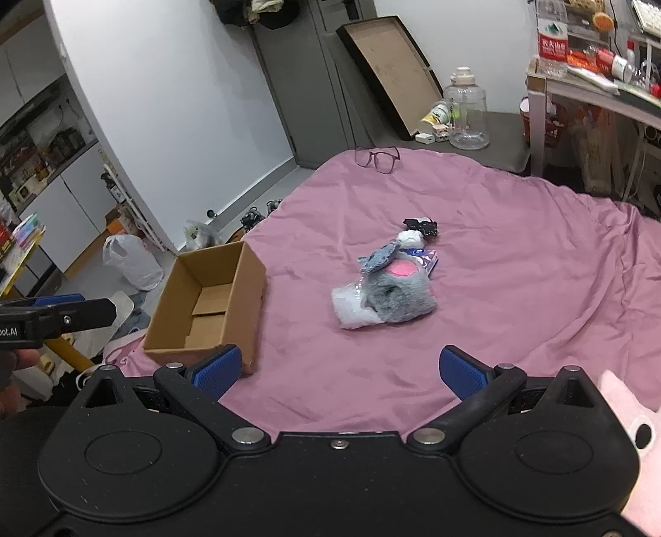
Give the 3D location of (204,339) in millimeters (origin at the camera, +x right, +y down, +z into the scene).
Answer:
(-234, 116, 492)

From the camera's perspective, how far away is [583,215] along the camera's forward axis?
430mm

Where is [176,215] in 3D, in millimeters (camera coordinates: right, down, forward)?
(-811, -286, 1369)

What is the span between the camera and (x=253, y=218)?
1347 mm

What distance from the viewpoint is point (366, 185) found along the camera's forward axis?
2.157 ft

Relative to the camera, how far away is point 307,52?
3.883 feet

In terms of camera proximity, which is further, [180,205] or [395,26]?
[180,205]

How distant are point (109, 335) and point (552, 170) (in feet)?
6.699

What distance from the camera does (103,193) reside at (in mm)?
1866

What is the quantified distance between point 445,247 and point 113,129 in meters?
1.369

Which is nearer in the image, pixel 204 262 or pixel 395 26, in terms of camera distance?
pixel 204 262

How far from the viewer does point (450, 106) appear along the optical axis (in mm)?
720

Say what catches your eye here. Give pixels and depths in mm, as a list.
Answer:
- grey fluffy slipper (403, 299): 375 mm

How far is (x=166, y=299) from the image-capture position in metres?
0.464

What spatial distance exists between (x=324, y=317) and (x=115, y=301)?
5.019ft

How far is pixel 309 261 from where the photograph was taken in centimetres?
55.3

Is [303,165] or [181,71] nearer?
[181,71]

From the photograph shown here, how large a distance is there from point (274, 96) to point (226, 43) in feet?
1.451
